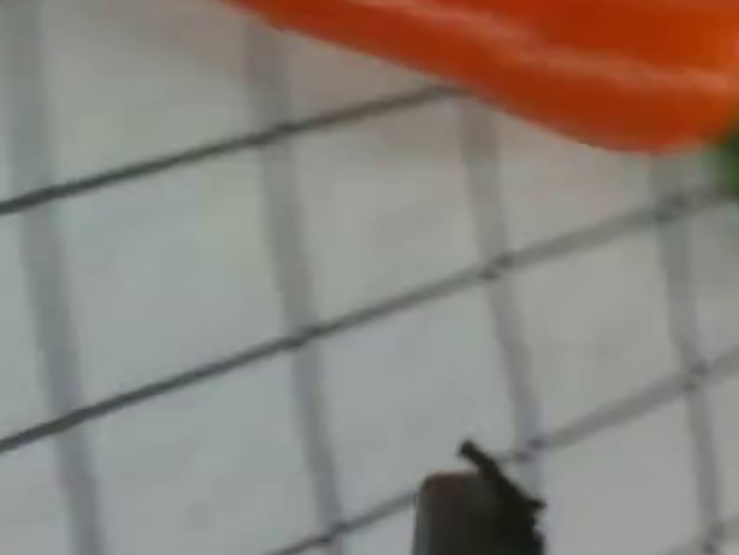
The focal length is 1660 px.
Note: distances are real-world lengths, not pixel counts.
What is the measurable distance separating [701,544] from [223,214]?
146 mm

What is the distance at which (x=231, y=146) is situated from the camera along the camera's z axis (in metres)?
0.301

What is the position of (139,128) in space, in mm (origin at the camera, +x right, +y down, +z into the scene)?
(-40, -26, 290)

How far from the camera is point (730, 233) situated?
0.381 metres

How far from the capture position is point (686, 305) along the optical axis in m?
0.375

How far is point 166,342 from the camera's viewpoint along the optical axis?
11.67 inches

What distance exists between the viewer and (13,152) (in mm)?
276

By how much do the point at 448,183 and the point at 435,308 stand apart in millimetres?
25

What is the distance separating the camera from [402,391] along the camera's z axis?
0.329m

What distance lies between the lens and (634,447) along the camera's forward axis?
368 millimetres

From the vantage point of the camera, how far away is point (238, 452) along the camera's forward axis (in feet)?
1.008

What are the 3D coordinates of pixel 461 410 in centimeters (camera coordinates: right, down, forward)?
(1.8, 2.6, 33.9)

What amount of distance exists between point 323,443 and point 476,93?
72 millimetres

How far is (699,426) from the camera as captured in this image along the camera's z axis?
0.380m

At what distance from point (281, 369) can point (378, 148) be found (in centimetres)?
4.7

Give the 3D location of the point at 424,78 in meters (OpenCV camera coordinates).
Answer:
(0.011, -0.039, 0.325)

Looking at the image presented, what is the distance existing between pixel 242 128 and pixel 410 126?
0.039 m
